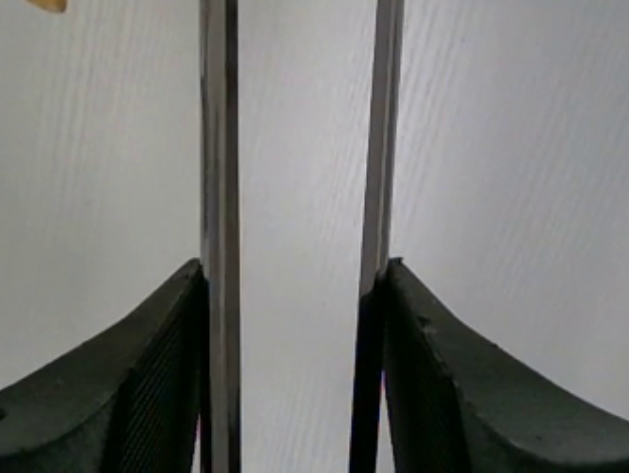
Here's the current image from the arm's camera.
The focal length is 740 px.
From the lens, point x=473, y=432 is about 69 millimetres away.
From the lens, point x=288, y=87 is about 316 millimetres away.
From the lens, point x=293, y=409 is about 392 millimetres away.
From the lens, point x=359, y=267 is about 352 millimetres away.
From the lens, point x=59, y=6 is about 246 millimetres away.
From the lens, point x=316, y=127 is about 324 millimetres away.
